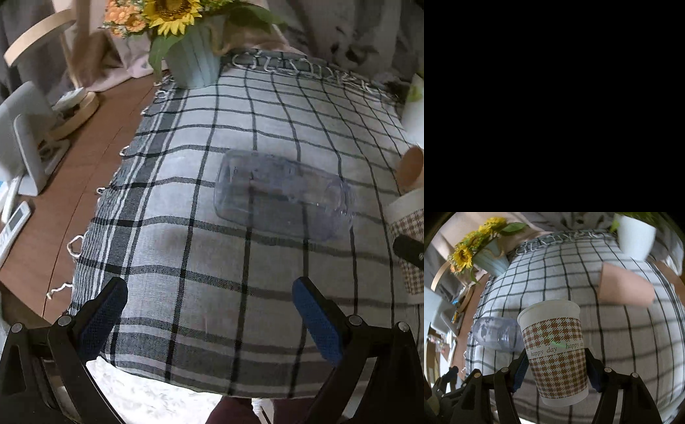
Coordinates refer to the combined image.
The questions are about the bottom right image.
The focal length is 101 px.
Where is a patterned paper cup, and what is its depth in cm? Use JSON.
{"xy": [556, 350], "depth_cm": 7.9}
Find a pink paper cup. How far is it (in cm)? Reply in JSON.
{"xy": [625, 285], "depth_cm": 12.1}
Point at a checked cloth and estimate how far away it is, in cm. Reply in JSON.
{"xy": [554, 277], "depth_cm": 24.4}
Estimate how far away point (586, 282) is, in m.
0.210
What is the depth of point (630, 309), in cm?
15.8
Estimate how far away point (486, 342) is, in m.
0.153
